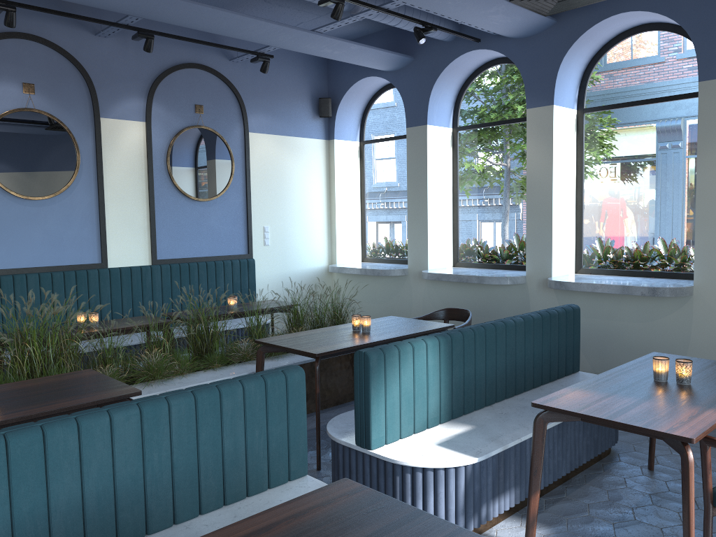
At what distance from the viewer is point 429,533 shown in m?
1.68

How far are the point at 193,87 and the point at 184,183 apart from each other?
1096 mm

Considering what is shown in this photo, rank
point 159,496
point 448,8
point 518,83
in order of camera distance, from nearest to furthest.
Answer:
point 159,496 → point 448,8 → point 518,83

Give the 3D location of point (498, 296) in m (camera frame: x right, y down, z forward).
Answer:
(1.50, 0.30, 6.61)

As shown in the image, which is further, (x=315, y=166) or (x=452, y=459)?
(x=315, y=166)

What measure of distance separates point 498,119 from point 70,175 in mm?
4595

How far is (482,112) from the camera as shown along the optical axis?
7.20 m

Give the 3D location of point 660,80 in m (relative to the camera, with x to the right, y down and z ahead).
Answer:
(2.81, -1.75, 5.76)

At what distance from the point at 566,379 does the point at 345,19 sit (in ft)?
12.5

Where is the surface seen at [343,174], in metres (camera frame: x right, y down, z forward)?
(-0.20, -1.28, 8.47)

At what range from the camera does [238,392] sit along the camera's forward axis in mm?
2539

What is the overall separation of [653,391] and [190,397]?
2.16m

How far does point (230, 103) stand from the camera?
732 cm

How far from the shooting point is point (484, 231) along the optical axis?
23.9 ft

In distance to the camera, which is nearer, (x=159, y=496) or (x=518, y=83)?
(x=159, y=496)

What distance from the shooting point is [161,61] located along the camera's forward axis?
6.71 m

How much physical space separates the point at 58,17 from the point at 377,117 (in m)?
4.00

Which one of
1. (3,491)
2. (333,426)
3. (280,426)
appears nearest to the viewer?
(3,491)

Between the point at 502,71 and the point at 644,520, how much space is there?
16.8 ft

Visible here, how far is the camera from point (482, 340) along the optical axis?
372 centimetres

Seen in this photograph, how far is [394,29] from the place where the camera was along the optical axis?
7.42m

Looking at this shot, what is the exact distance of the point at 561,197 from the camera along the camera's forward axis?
6.20 meters

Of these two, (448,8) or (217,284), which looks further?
(217,284)
